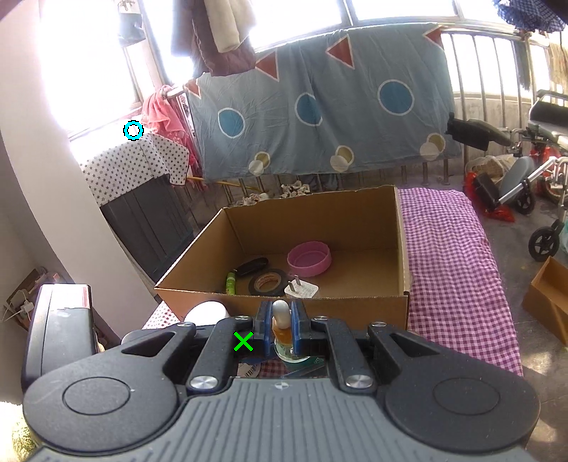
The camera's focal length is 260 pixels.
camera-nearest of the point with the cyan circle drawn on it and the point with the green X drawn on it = point with the green X drawn on it
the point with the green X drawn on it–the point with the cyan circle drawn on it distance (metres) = 2.08
